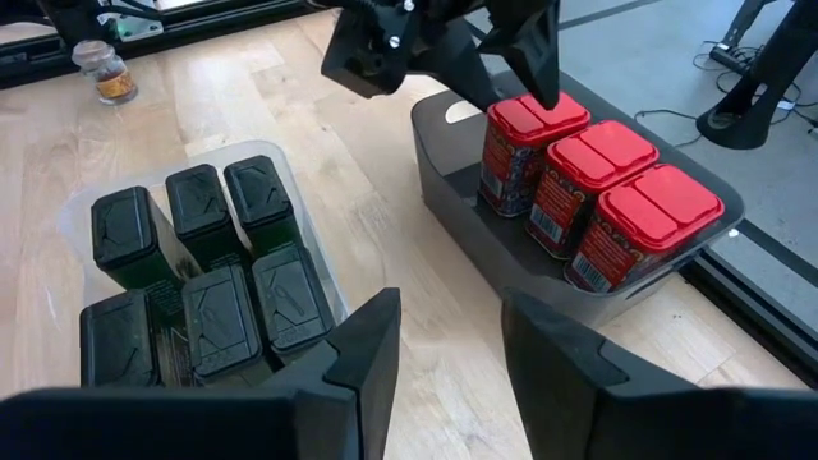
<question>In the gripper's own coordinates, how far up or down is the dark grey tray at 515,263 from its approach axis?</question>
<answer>down: 0.05m</answer>
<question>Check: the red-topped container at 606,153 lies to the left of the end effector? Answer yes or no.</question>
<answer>no</answer>
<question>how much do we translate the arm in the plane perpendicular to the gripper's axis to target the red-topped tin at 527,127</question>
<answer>right: 0.07m, then up: 0.02m</answer>
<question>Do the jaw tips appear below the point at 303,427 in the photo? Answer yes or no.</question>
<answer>no</answer>
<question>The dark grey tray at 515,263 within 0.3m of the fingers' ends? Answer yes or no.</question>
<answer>yes</answer>
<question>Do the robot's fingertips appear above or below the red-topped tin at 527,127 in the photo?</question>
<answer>below</answer>
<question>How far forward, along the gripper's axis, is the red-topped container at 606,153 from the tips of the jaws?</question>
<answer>0.17m</answer>
